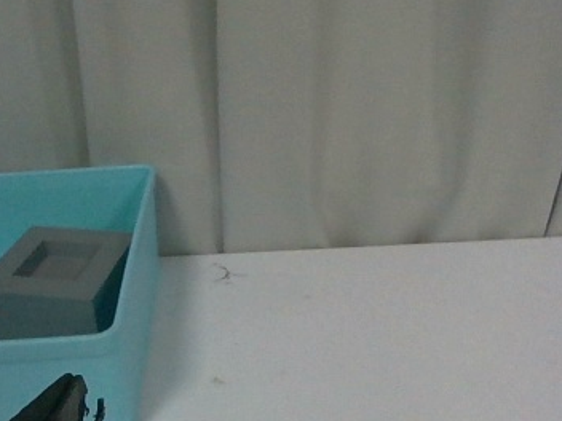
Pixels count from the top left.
Q1. Camera-to-pixel [176, 8] range? Round it.
A1. 50 cm

Q2. How far is pixel [270, 219] from where the picture was taken? Round it.
A2. 61 cm

Q3. the depth at pixel [162, 101]? Round it.
A3. 54 cm

Q4. Which is the more distant of pixel [543, 241] and pixel [315, 324]?
A4. Pixel [543, 241]

Q5. Tell me the distance between the camera and pixel [251, 101]. Round it.
A5. 54 cm

Q6. I need the actual distance from pixel [251, 101] to pixel [315, 324], not the on-screen one. Round it.
A6. 19 cm

